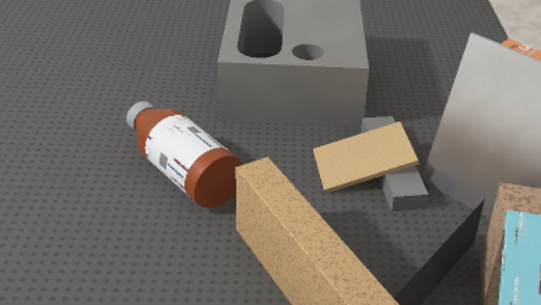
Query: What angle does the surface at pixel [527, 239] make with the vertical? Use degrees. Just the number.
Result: 51
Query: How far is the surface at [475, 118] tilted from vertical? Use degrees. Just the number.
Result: 17
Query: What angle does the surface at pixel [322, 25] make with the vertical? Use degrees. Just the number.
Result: 90
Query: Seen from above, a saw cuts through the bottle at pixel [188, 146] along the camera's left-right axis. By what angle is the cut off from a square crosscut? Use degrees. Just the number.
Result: 40
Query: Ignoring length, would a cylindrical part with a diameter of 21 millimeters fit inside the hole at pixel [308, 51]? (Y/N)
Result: Y
